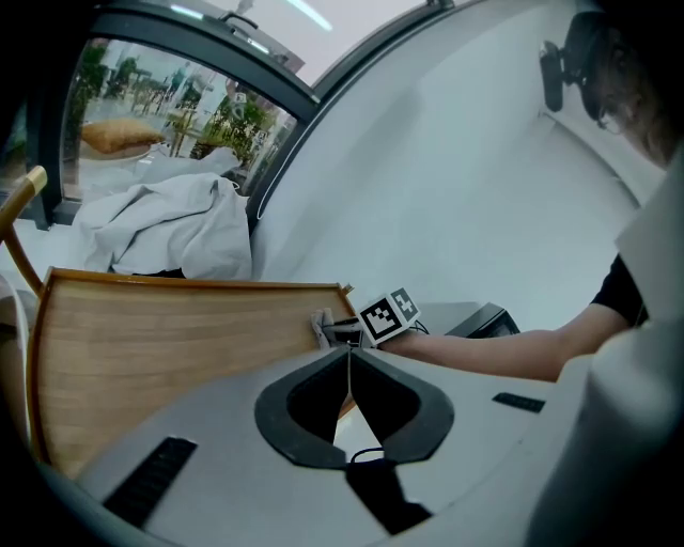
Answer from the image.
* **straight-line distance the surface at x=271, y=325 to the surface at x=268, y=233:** 0.373 metres
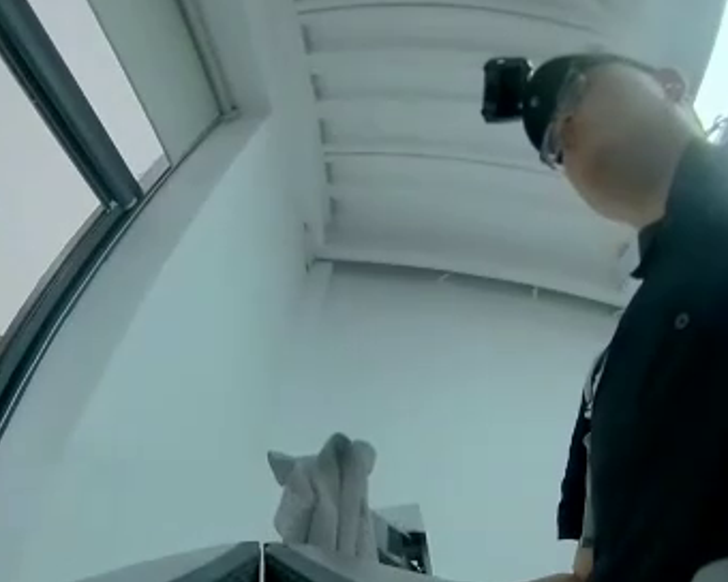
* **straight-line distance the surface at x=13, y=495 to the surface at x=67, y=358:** 0.334 metres
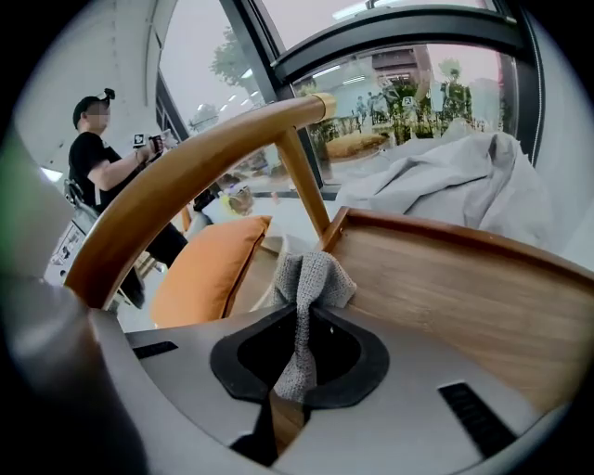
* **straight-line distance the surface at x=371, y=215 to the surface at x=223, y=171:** 0.138 metres
